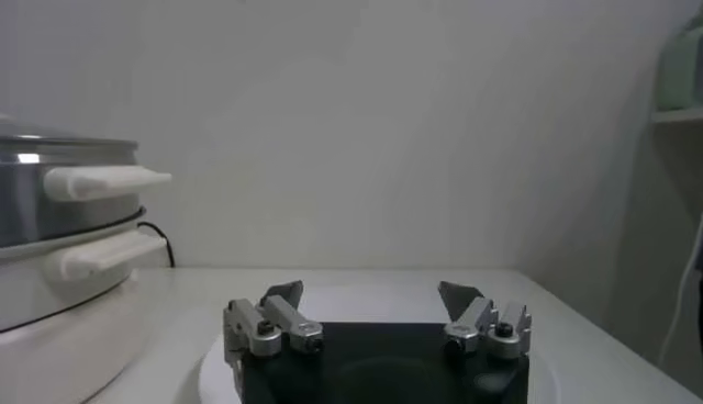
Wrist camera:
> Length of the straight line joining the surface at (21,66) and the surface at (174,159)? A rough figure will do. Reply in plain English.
0.29 m
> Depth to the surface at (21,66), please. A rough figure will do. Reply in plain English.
0.61 m, roughly.
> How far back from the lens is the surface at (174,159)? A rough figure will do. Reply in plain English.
It's about 0.63 m away.
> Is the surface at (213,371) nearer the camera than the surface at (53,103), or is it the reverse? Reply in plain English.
The surface at (213,371), by the look of it.
